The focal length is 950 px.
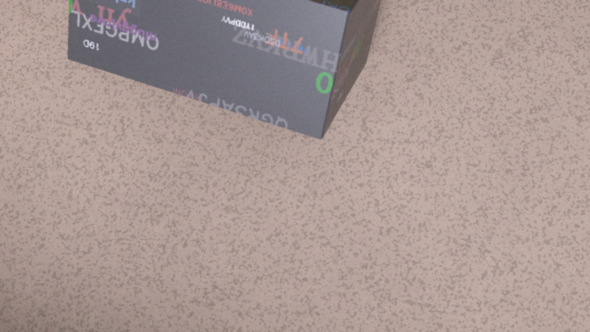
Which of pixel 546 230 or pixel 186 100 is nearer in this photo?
pixel 546 230

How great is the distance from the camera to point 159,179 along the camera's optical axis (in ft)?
1.533

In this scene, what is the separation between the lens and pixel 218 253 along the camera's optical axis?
1.486 ft

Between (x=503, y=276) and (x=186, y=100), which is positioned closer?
(x=503, y=276)

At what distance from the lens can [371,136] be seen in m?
0.469

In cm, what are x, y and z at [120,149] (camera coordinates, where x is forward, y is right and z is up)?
(47.4, -8.7, 0.8)

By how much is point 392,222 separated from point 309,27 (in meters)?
0.112

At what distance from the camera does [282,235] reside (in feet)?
1.491

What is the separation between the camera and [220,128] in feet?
1.557

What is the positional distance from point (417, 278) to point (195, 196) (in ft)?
0.373

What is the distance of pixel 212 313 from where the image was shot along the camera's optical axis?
0.444 m

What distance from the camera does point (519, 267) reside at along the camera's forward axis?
1.453 feet

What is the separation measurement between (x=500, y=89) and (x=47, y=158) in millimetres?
228

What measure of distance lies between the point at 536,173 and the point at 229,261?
0.502 ft

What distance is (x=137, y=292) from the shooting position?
44.9 cm

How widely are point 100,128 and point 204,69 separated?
0.087 m

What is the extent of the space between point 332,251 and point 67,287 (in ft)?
0.416

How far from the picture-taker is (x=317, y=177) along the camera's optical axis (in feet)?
1.519

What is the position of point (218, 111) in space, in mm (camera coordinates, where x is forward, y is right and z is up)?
(478, -38, 27)

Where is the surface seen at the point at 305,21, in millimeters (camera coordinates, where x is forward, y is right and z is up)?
(391, 4, 59)
